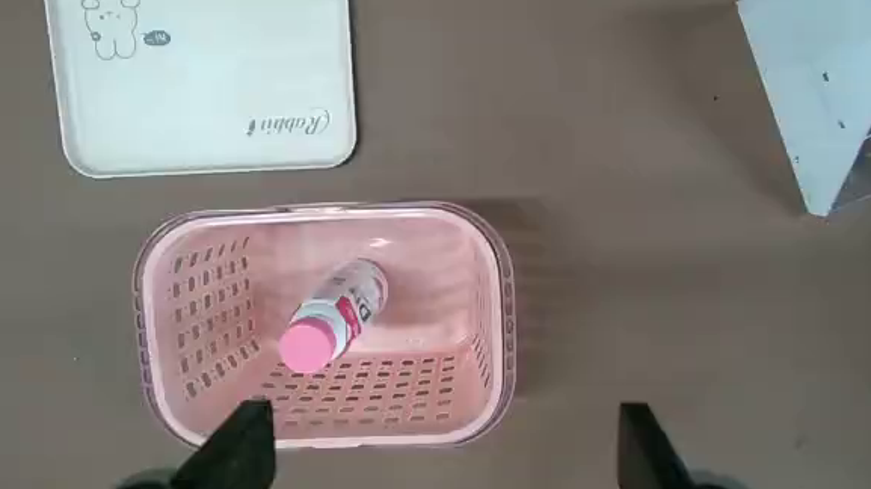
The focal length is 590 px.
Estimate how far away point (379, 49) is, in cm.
60.5
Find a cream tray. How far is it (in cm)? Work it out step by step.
Location: (200, 59)
Edges: (51, 69), (352, 56)
Span in pixels = sqrt((352 - 51)**2 + (69 - 56)**2) = 301 px
Actual span ~ 31.5 cm
Depth = focal length * actual span / span in pixels = 590 * 31.5 / 301 = 61.7 cm
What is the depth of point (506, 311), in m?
0.46
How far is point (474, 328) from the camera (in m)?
0.62
